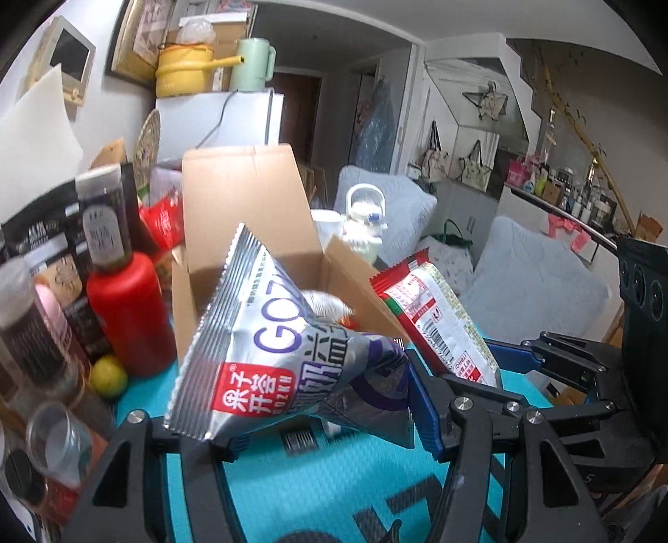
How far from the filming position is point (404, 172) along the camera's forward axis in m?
1.96

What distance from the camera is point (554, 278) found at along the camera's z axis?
534mm

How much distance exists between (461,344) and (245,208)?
15.43 inches

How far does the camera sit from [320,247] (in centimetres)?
45.9

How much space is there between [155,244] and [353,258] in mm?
310

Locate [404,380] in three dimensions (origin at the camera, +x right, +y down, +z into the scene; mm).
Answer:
(28, 43, 94)

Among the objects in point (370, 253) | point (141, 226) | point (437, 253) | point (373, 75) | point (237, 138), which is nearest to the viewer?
point (141, 226)

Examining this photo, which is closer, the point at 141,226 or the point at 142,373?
the point at 142,373

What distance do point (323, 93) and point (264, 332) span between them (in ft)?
13.49

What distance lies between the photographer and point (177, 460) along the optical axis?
19.3 cm

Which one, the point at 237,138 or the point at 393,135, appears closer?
the point at 237,138

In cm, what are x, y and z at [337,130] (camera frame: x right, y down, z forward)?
(5.1, -185.6, 306.0)

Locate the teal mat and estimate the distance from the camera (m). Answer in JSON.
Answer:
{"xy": [334, 477], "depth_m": 0.217}

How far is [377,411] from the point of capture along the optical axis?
0.09m

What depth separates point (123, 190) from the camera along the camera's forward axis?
0.26 metres

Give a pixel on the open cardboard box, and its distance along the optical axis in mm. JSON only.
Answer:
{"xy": [250, 209], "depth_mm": 422}

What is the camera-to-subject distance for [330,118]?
124.63 inches

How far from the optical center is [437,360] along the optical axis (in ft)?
0.41

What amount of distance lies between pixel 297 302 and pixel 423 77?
2.28m

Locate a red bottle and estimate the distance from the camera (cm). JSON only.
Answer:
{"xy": [131, 311], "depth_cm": 22.7}
